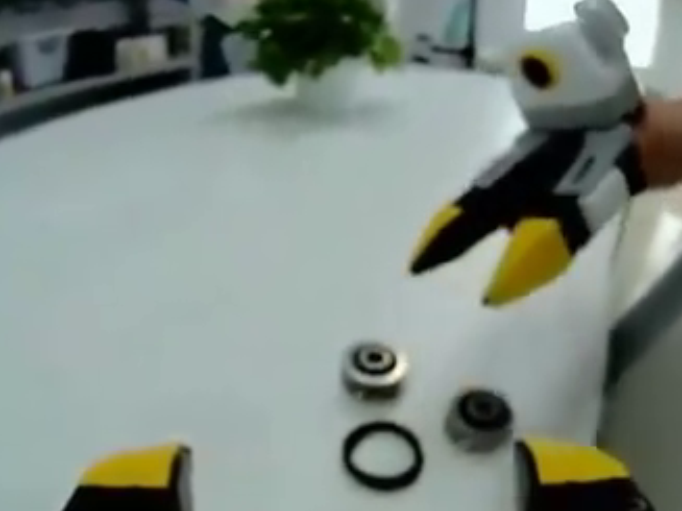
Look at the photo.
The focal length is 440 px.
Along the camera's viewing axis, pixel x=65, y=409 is 243 mm out.
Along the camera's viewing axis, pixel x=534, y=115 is 257 mm out.
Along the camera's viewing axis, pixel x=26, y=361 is 272 mm out.
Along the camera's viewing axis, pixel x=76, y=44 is 1880 mm out.
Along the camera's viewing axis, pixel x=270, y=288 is 377 mm out.
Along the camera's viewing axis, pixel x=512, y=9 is 4438 mm out.
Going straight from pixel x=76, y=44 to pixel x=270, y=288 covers 2337 mm.
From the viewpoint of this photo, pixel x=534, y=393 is 279 mm away.
